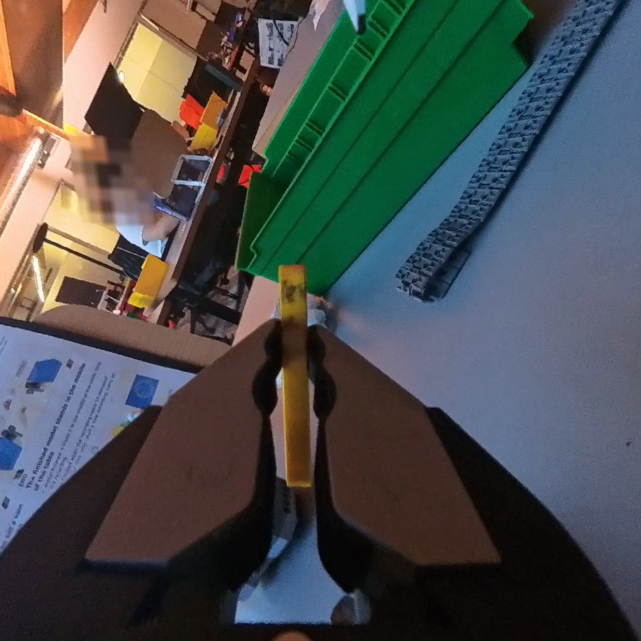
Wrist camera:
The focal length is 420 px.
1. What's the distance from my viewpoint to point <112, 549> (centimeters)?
It's about 6 centimeters away.
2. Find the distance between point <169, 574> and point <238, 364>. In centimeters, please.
I get 6 centimeters.
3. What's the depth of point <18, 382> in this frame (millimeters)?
That's 378 millimeters.
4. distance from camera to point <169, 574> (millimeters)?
Roughly 57 millimeters.
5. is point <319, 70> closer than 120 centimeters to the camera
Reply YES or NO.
YES.
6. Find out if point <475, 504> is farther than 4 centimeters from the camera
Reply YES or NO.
YES.
